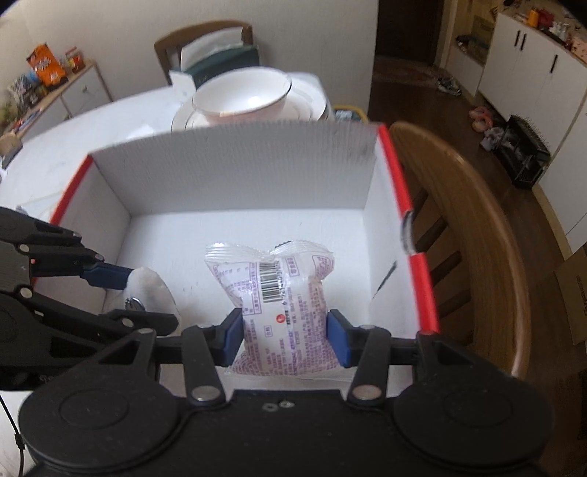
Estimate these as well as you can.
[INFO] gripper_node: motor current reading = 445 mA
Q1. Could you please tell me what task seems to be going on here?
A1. Handling a package in a box

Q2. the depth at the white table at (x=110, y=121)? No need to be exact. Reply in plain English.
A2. Roughly 45 centimetres.

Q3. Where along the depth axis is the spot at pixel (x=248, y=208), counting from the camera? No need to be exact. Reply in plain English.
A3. The depth is 29 centimetres.

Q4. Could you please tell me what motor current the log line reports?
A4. The log line reports a motor current of 445 mA.

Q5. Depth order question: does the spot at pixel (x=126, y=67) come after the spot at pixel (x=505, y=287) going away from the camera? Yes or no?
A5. Yes.

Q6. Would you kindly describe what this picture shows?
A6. A black gripper with blue fingertips is at a clear printed plastic package inside a white box with red edges, with a dining table, wooden chairs and white cabinets in the background.

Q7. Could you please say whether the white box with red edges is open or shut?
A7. The box is open at the top.

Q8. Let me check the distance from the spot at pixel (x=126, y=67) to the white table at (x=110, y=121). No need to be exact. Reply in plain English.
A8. It's about 83 centimetres.

